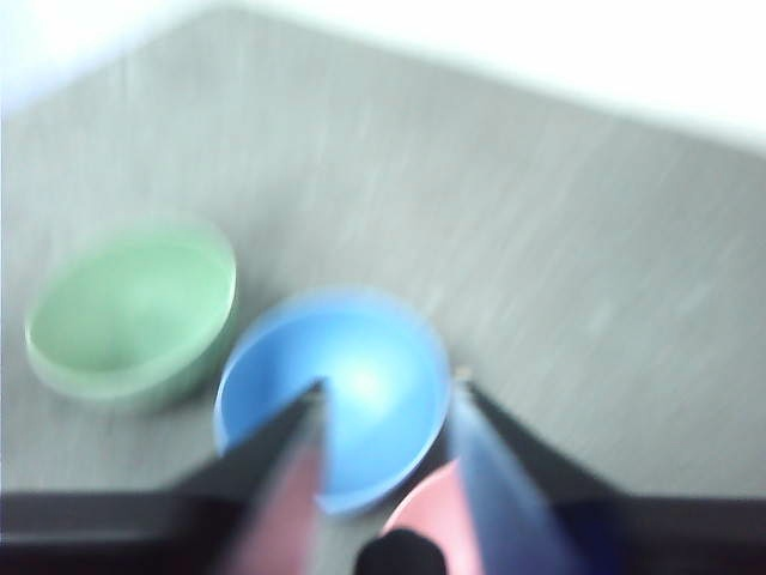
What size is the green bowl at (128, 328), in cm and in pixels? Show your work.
Physical size ≈ 14.7 cm
Edges: (28, 316), (233, 316)
Size in pixels = 233 − 28 = 205 px
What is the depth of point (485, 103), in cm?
69.7
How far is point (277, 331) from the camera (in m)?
0.393
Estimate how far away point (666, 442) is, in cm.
39.9
